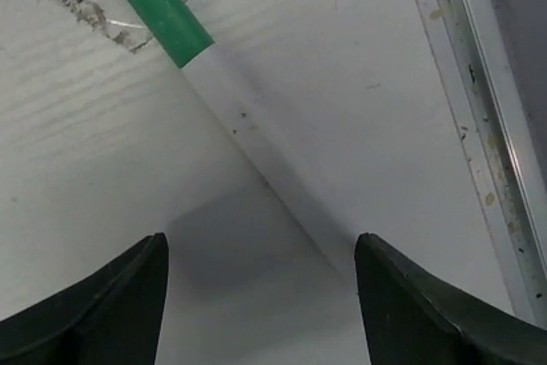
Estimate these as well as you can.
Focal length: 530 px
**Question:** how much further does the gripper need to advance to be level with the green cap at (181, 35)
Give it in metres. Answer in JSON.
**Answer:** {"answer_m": 0.038}

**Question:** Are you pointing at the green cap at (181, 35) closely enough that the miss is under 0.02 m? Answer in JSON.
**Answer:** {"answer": false}

